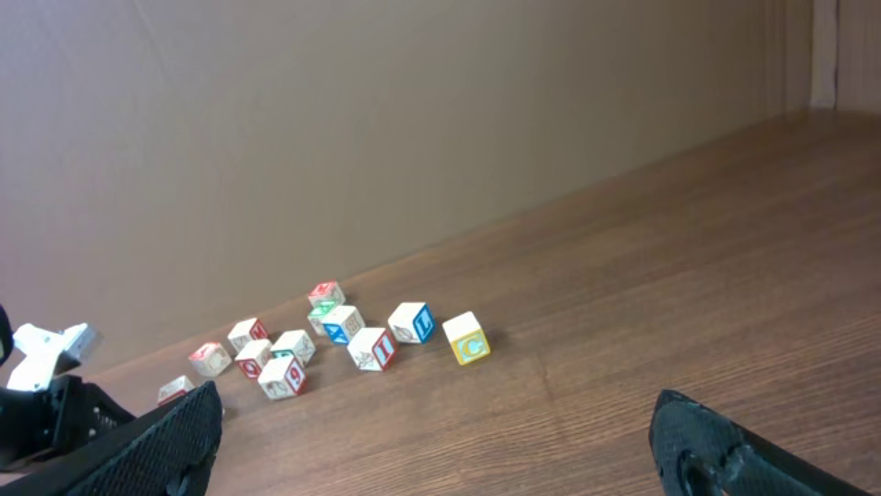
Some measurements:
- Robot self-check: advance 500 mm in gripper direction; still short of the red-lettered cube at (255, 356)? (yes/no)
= No
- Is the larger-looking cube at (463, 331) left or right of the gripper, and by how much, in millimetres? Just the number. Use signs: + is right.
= 21
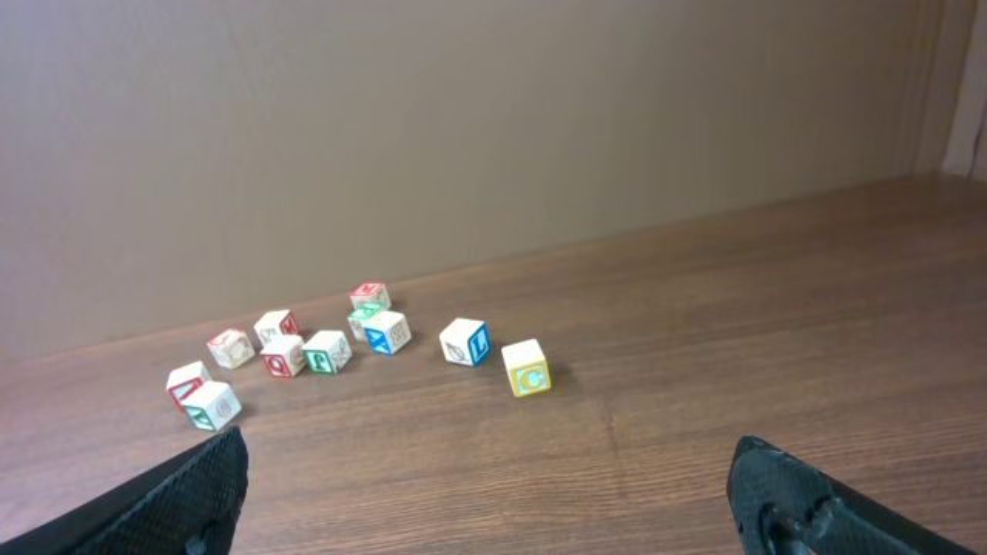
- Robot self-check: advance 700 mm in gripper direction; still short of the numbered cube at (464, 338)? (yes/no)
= No
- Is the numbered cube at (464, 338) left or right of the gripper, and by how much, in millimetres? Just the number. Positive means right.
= -23
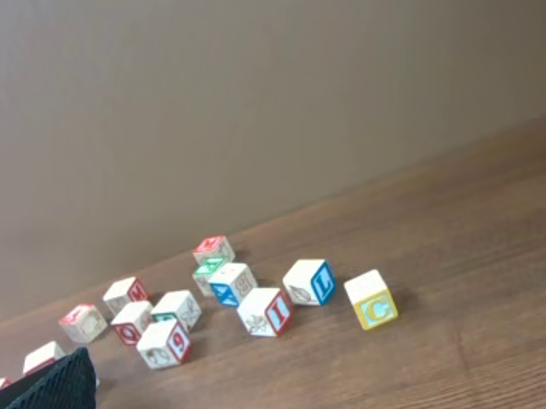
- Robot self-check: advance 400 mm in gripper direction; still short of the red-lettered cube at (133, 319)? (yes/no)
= No
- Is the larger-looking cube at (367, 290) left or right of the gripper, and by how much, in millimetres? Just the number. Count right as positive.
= 21
